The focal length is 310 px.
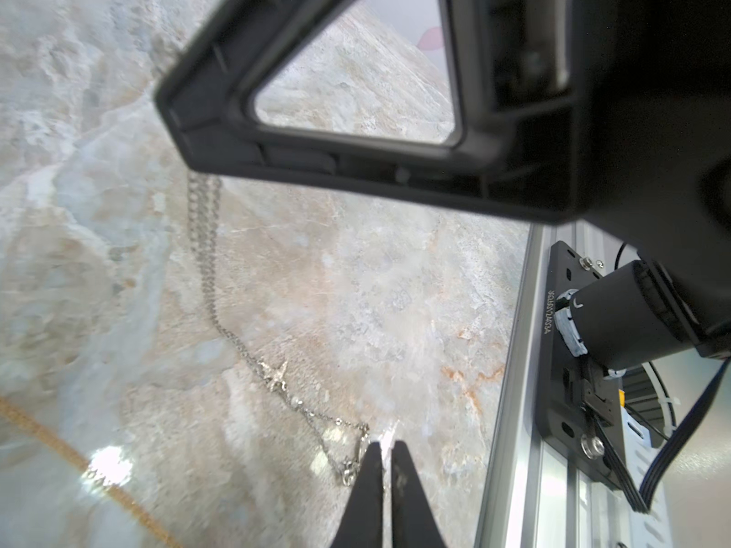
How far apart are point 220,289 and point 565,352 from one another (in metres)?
0.230

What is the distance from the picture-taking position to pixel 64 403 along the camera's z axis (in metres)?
0.107

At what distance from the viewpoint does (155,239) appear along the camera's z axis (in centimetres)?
14.5

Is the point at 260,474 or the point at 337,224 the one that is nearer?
the point at 260,474

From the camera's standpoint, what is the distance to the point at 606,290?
0.207 metres

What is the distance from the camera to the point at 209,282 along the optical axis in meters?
0.145

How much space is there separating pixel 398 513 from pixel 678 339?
8.71 inches

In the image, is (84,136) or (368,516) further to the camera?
(84,136)

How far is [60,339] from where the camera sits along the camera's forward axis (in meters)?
0.115

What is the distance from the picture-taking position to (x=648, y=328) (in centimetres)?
18.6

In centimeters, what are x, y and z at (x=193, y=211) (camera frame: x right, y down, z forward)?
(-8.4, -2.9, 15.9)

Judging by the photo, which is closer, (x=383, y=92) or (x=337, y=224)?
(x=337, y=224)

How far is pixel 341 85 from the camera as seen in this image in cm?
27.4

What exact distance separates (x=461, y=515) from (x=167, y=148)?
0.226 metres

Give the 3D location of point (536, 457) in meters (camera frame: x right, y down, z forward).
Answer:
(0.103, 0.103, 0.173)

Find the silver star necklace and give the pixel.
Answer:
(276,375)

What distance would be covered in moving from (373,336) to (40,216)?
0.482ft

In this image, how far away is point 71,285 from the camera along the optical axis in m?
0.124
